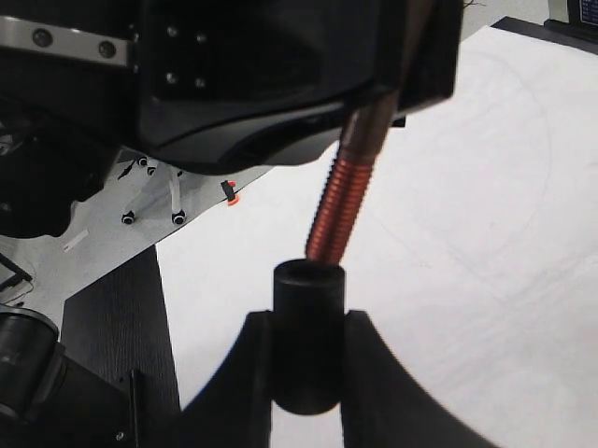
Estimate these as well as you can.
What's the 3D distance the spot at pixel (x=407, y=344) to the spot at pixel (x=237, y=232)? Round it. Answer in a sentence.
Answer:
They're about 29 cm apart.
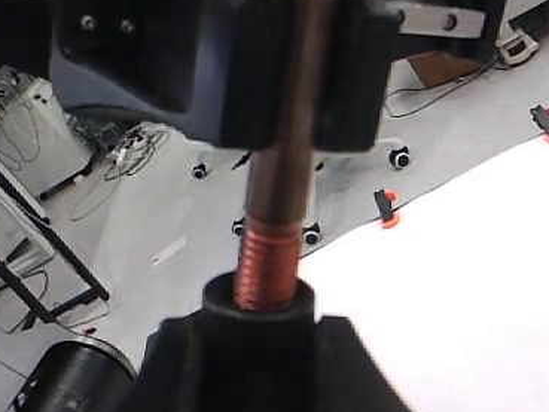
What's the 3D distance the spot at pixel (x=456, y=130) to the spot at pixel (x=421, y=214)? Round it. Answer in a sentence.
Answer:
They're about 173 cm apart.
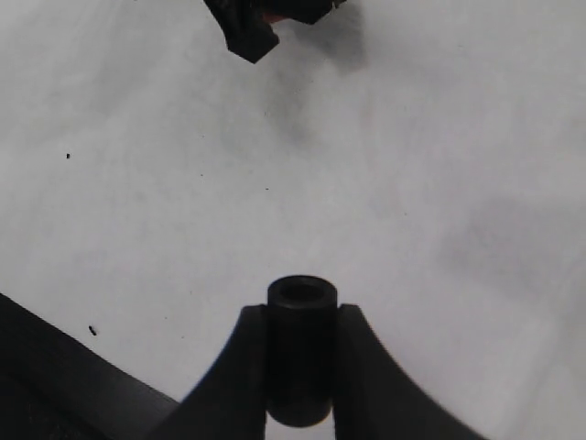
What's the 3D distance the spot at pixel (x=493, y=178) to the spot at pixel (x=463, y=332)? Round it. Answer in a sentence.
Answer:
They're about 10 cm apart.
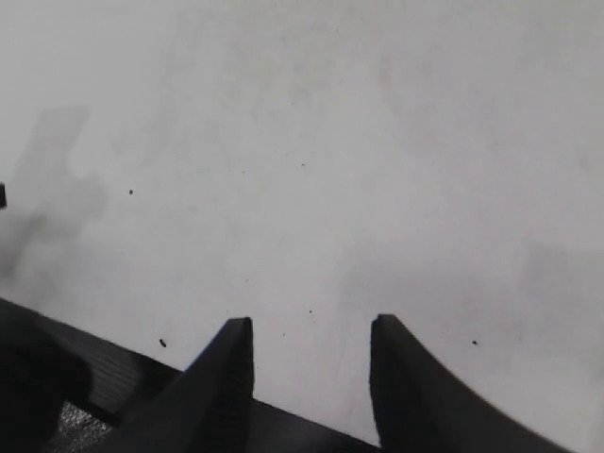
What's the 3D distance the spot at pixel (x=357, y=144) to the spot at pixel (x=64, y=103)? Round it. Answer in a sentence.
Answer:
They're about 32 cm apart.
